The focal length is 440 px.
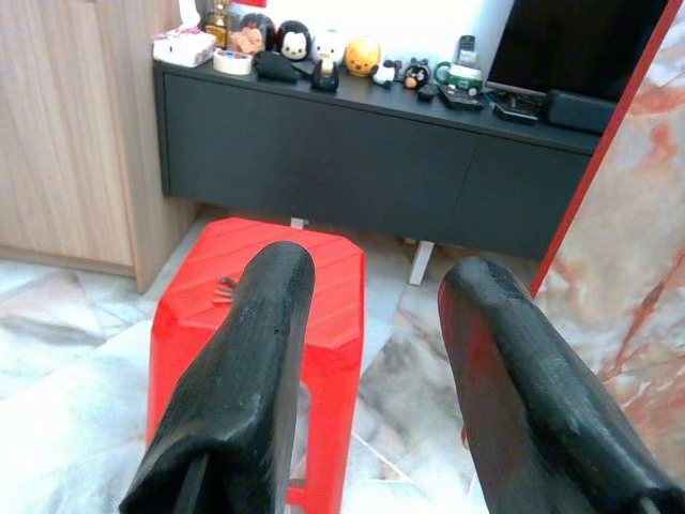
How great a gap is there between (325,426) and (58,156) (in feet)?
2.725

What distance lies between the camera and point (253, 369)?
0.199 feet

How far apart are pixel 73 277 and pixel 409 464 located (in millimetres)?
982

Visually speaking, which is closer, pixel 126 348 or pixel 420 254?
pixel 126 348

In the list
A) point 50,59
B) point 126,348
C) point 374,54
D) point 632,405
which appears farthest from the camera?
point 374,54

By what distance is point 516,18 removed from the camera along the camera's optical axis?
1.156 metres

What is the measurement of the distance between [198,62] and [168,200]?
1.282 ft

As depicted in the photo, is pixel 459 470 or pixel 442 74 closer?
pixel 459 470

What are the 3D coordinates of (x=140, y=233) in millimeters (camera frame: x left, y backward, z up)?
(520, -1095, 45)

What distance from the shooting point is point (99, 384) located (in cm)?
93.2

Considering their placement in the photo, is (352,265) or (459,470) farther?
(459,470)

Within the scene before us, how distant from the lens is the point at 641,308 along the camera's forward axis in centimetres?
53.8

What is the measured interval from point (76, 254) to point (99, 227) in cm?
12.0

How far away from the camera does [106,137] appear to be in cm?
92.8

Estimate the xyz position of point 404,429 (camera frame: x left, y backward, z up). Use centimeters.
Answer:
(-12.5, -97.9, -39.9)

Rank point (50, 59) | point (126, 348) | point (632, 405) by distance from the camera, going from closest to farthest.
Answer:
1. point (632, 405)
2. point (50, 59)
3. point (126, 348)

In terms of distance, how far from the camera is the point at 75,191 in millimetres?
1004

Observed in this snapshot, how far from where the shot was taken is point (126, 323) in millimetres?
1078

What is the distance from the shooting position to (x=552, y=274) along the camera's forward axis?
51.4 centimetres

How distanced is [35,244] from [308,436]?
909mm

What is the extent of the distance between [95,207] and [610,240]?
3.416ft

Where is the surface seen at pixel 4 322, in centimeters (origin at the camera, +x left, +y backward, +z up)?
(80.2, -101.8, -16.7)

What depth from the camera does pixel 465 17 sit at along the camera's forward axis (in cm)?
128.6
